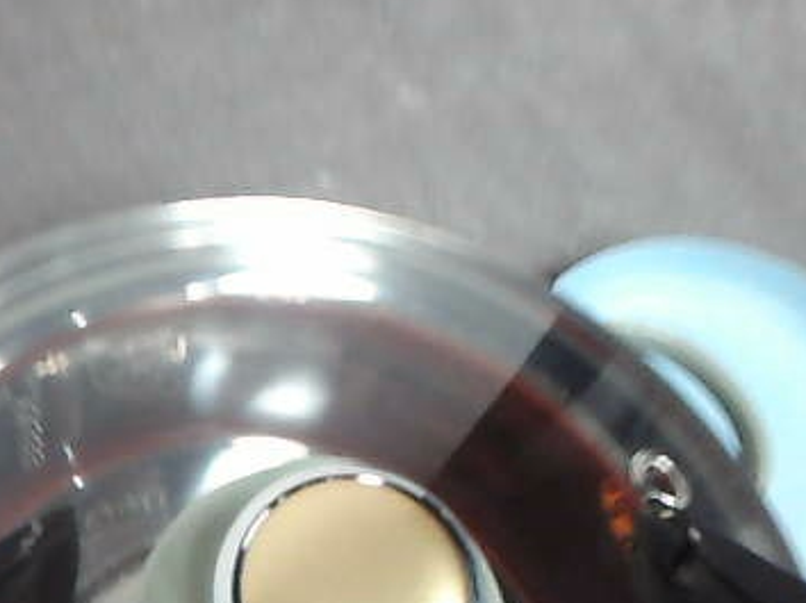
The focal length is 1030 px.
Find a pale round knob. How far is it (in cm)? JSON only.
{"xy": [354, 576], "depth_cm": 17.1}
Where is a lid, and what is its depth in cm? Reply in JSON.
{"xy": [196, 372], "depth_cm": 28.6}
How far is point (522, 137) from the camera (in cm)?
49.9
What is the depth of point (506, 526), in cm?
29.6
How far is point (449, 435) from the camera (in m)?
0.292
